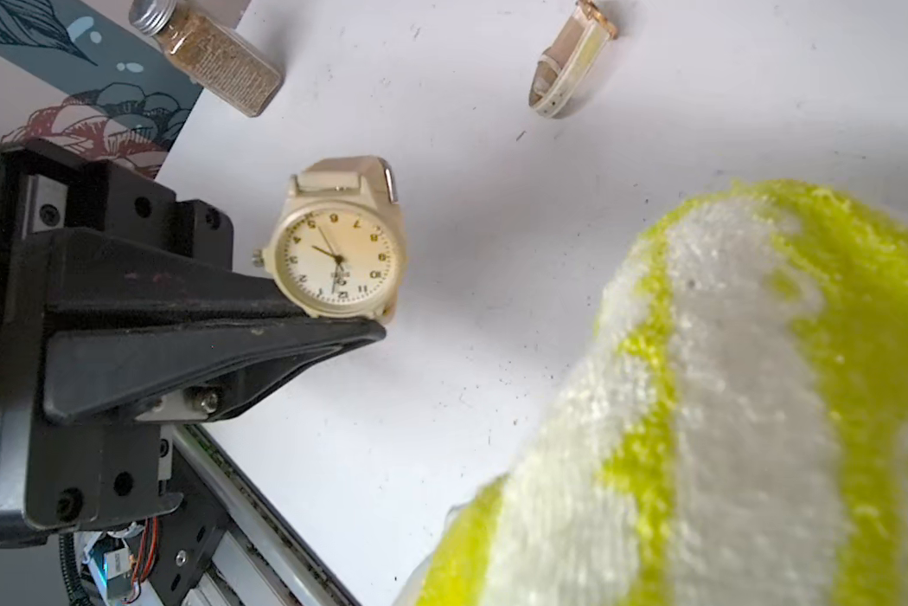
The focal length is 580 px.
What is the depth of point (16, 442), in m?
0.142
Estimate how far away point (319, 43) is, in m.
0.543
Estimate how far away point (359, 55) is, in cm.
50.7
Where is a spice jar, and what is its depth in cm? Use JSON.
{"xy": [198, 42], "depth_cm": 49.2}
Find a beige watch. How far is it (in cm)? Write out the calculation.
Pixel: (331, 255)
Edge pixels: (326, 316), (337, 158)
Apparent size = sqrt((337 - 326)^2 + (316 - 158)^2) = 158 px
Real size ≈ 3.8 cm
Distance = focal length * real size / apparent size = 580 * 3.8 / 158 = 13.9 cm
